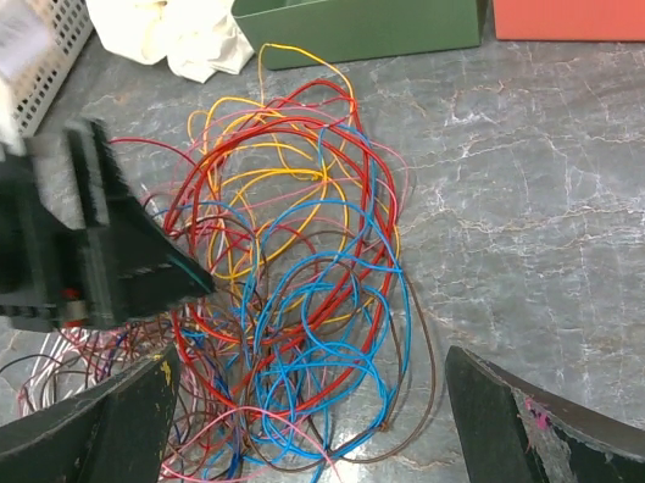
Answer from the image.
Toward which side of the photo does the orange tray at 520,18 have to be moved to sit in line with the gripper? left
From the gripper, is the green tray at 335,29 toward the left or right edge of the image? right
